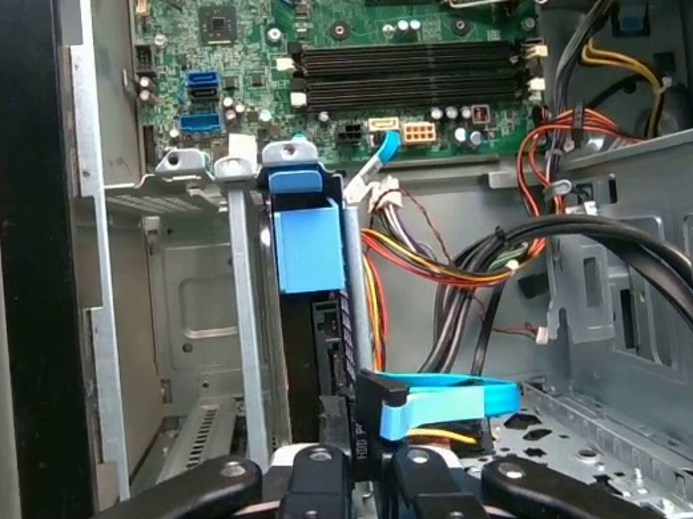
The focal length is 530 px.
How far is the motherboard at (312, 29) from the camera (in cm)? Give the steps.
Physical size ~ 24.4 cm
Edge pixels: (135, 29), (536, 29)
Size in pixels = 536 - 135 = 401 px
Depth = focal length * physical size / size in pixels = 530 * 24.4 / 401 = 32.2 cm
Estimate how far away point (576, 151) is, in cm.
29.9
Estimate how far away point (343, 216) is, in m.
0.177
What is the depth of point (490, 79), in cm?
32.0
